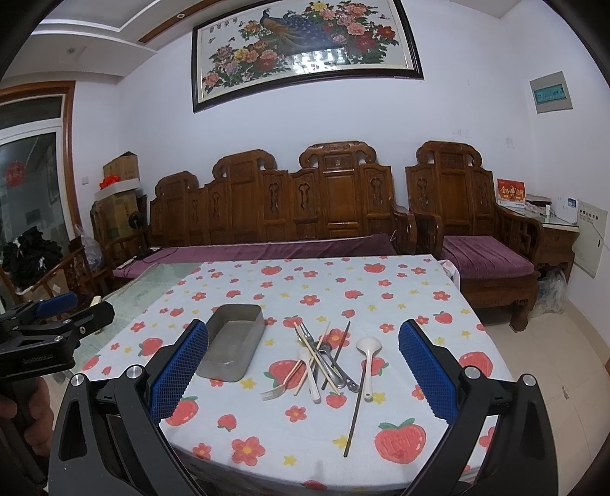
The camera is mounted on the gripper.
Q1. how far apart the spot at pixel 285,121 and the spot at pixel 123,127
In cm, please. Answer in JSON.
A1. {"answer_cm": 191.7}

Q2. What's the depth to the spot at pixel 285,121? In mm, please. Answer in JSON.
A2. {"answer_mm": 1493}

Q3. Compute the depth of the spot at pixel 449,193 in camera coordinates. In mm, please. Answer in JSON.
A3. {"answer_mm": 1360}

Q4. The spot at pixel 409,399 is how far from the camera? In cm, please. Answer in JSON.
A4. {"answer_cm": 32.4}

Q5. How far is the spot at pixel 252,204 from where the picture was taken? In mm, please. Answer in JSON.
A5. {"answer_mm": 1680}

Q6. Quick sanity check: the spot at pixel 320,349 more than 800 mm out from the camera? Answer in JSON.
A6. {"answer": false}

